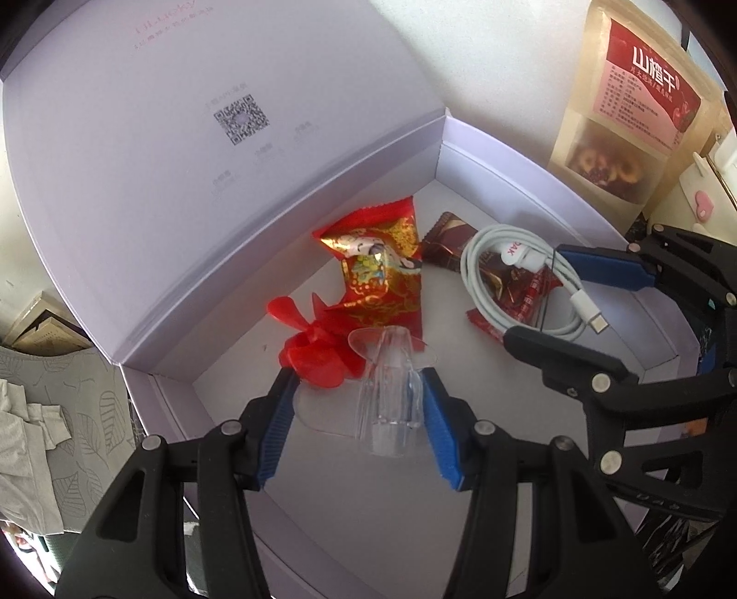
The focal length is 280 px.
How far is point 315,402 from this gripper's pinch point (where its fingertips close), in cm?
2.8

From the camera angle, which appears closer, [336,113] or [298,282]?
[336,113]

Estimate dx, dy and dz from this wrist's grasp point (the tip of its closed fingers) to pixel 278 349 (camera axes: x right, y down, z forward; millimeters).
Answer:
(-42, -6, 13)

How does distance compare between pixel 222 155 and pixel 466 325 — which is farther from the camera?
pixel 466 325

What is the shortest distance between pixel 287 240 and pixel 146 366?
9.1cm

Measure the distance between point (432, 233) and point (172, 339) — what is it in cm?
15.0

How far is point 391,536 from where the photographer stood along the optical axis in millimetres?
100

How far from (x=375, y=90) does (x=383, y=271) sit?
95 millimetres

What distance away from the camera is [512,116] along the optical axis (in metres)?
0.150

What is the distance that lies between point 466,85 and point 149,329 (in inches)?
8.99

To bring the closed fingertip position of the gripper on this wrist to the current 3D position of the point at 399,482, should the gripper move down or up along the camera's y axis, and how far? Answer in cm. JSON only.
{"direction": "down", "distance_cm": 5.4}

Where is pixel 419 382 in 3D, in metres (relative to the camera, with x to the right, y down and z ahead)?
(0.025, 0.035, 0.110)

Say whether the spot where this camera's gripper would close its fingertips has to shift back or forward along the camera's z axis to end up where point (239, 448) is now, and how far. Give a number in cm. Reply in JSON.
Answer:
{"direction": "back", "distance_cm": 6.2}

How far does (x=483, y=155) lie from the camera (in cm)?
14.3

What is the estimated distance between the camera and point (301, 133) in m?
0.107

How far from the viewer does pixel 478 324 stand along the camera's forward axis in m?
0.138

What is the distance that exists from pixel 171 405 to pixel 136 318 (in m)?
0.045

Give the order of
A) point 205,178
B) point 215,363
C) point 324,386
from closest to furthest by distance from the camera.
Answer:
point 205,178
point 324,386
point 215,363

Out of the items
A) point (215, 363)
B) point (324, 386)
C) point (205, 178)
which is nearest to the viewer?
point (205, 178)

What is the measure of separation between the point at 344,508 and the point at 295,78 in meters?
0.204

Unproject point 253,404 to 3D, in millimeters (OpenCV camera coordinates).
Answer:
(-37, 38, 89)

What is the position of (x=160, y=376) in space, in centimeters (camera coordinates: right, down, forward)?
(-9.9, 4.1, 11.2)

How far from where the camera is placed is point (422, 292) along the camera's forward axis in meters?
0.152

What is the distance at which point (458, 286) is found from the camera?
15.2 cm

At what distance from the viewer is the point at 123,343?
8.7 cm

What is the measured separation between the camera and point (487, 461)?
0.060 metres

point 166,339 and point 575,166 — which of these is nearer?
point 166,339
